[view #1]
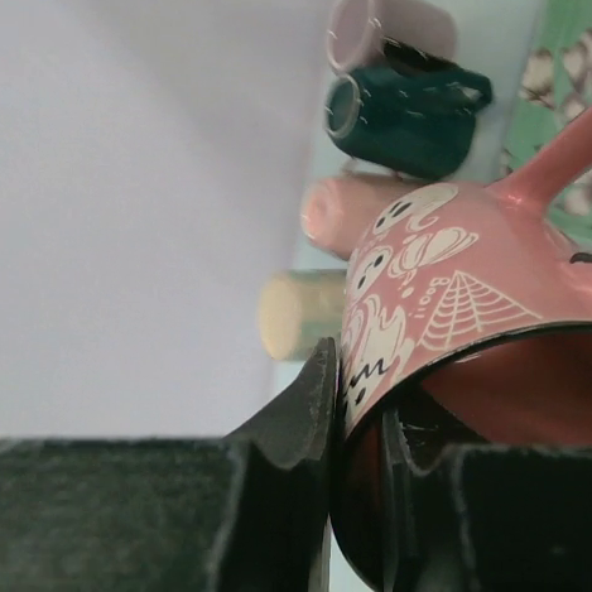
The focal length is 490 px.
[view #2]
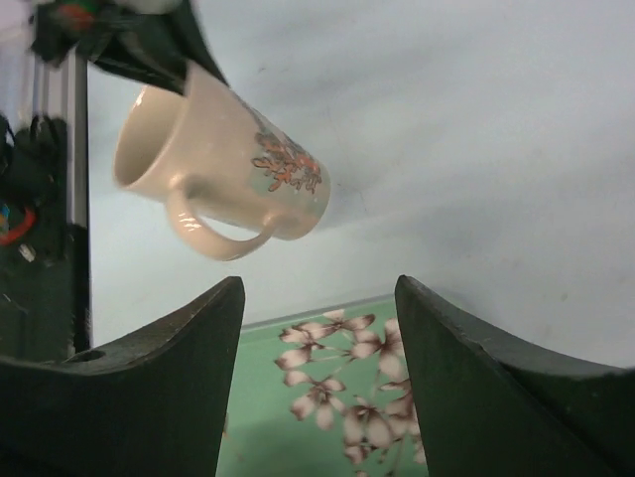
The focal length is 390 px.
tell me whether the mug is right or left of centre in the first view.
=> right
